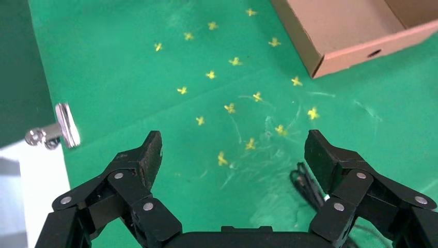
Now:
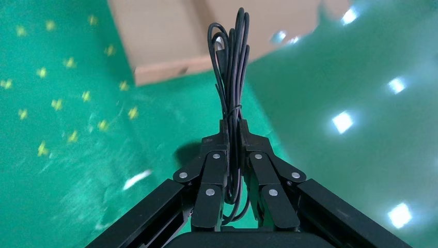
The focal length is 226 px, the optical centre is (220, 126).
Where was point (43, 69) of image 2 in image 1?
[211, 71]
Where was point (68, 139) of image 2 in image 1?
[246, 146]
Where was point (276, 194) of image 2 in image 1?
on the gripper
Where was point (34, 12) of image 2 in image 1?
[199, 15]
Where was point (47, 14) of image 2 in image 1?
[210, 15]
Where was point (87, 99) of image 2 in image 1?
[259, 98]
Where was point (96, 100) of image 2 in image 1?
[269, 99]
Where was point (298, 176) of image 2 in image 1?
on the gripper
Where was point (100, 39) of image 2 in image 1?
[262, 30]
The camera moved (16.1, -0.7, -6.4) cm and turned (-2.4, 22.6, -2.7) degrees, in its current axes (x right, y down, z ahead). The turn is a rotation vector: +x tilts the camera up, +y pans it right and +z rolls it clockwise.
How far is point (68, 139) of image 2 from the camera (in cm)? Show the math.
In image 1: (246, 146)
Lens distortion: small
Without the rotation = (246, 146) rotated by (2.4, -22.6, 2.7) degrees = (154, 136)
Shift in x = 154 - 68 = 86 px
Pixels from centre = 154 - 220 = -66 px
Depth = (focal length * move right - pixels from centre * move ahead) / shift = (226 * 16.1 - (-66) * (-6.4)) / 86 = (3638.6 - 422.4) / 86 = 3216.2 / 86 = 37.4 cm
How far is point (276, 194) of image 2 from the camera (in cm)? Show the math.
In image 1: it moves with the camera, so can't triangulate
Depth ~ 8.7 cm
